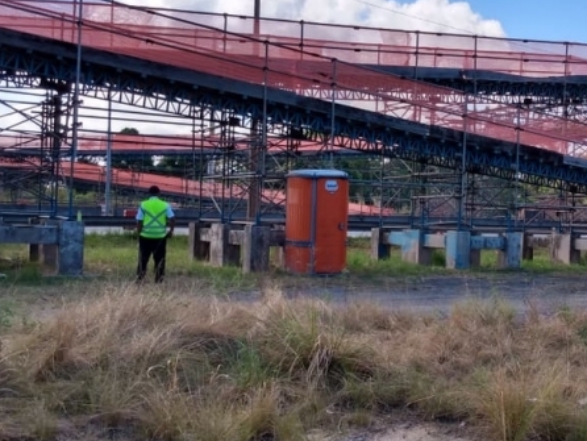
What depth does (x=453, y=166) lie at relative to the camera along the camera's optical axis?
73.3 ft

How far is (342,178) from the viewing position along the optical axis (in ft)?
56.5

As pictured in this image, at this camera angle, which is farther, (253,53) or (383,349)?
(253,53)

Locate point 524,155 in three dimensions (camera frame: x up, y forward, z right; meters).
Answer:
(1.61, 22.55, 5.74)

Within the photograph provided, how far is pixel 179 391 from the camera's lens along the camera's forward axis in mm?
6675

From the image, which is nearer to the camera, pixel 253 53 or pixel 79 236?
pixel 79 236

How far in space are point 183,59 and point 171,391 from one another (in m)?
12.9

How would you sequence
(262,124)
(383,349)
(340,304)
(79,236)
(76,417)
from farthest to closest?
(262,124), (79,236), (340,304), (383,349), (76,417)

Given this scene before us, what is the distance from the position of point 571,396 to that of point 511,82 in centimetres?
2168

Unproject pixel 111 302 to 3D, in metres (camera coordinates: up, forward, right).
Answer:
(-0.69, 7.96, -1.52)

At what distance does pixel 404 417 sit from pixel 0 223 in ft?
38.6

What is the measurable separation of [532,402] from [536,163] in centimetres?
1739

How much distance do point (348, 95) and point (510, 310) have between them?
11.4m

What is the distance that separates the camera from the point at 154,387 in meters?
6.72

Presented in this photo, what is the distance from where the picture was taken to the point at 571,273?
19658 millimetres

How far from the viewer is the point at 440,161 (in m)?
22.7

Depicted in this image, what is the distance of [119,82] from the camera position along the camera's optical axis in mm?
17991

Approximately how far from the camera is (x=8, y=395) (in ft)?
21.5

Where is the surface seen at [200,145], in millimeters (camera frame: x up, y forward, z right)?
(1816, 22619, -2225)

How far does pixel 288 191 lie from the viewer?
17351mm

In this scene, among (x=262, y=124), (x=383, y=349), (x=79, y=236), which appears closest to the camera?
(x=383, y=349)

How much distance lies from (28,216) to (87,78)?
293 centimetres

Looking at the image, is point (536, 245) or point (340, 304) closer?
point (340, 304)
